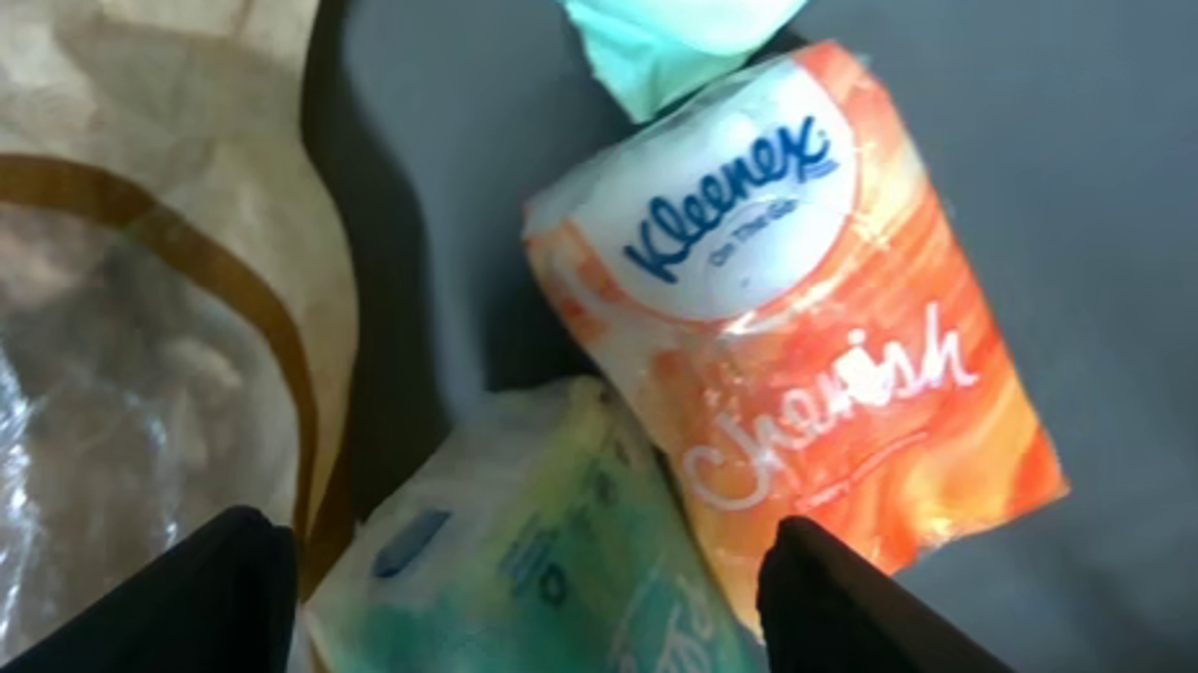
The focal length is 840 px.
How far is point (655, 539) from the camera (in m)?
0.12
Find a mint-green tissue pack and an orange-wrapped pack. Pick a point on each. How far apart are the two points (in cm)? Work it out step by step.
Mint-green tissue pack: at (521, 604), depth ≈ 9.7 cm
Orange-wrapped pack: at (756, 273), depth ≈ 11.1 cm
Offset across the image ≈ 4.9 cm
Depth offset = 11.1 − 9.7 = 1.4 cm
Straight-line distance = √(offset across the image² + depth offset²) = √(4.9² + 1.4²) = 5.1 cm
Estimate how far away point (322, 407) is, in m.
0.11
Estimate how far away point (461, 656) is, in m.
0.09
